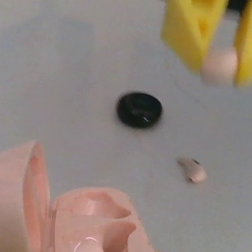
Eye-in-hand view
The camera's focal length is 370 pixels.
**What's the grasp width for the black round case at pixel (138,110)? Tell me briefly.**
Close to 4.8 cm.

**Please compare the earbud at pixel (219,65) and the black round case at pixel (138,110) and say which is nearer to the camera. Tell me briefly.**
The earbud is nearer.

**Quick check: how far is the earbud at pixel (219,65) from the black round case at pixel (138,110)? Tell me briefly.**
approx 21.8 cm

**Width across the earbud at pixel (219,65), please. Tell me briefly.**
About 1.4 cm.

